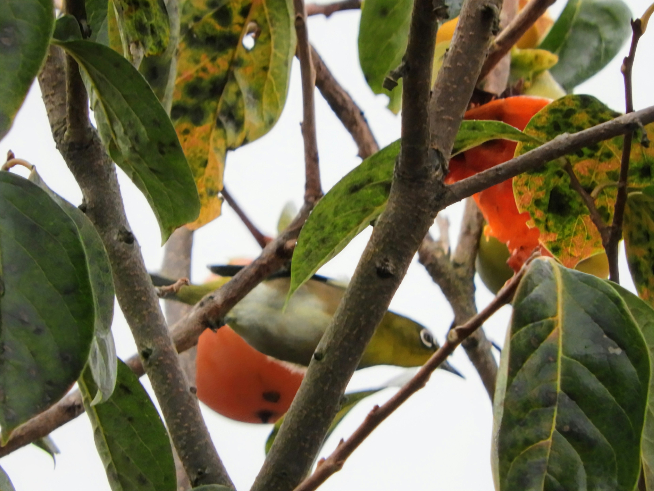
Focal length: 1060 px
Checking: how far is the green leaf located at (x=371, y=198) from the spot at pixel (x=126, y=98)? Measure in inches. A straight line from the green leaf located at (x=371, y=198) to the spot at pixel (x=126, y=98) would be 3 in long.
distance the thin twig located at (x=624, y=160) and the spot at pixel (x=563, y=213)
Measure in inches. In the real scene, the thin twig located at (x=624, y=160) and the spot at pixel (x=563, y=213) are separated by 2 in, point to point.
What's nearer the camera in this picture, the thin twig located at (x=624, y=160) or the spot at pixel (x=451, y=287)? Of the thin twig located at (x=624, y=160) and the spot at pixel (x=451, y=287), nearest the camera position is the thin twig located at (x=624, y=160).
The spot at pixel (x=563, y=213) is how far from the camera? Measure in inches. In this image, the depth of the spot at pixel (x=563, y=213) is roughly 14 in.
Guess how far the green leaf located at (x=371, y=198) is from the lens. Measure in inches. The distance from the camera to the green leaf located at (x=371, y=198) comes out to 12 in.
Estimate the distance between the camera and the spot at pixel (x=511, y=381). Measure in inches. The range from the camera to the spot at pixel (x=511, y=381) is 11 in.
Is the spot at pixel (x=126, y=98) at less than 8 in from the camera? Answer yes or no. no
